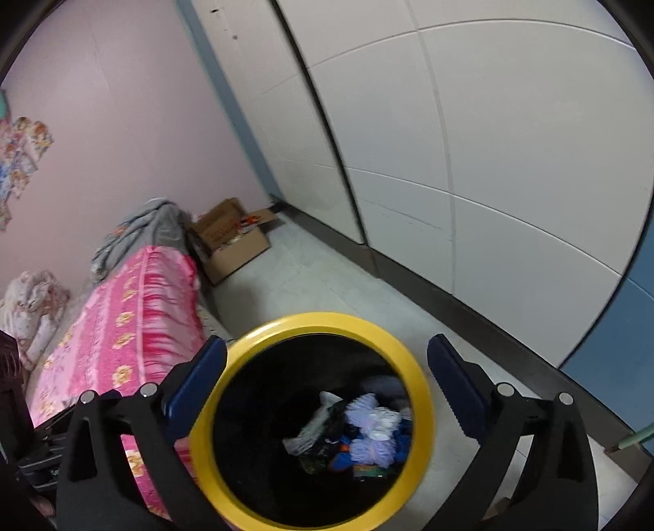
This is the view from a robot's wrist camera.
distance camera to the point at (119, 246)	0.964 m
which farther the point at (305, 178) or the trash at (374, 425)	the point at (305, 178)
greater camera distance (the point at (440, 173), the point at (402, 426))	the point at (440, 173)
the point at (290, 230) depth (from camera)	1.602 m
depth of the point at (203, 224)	1.345 m
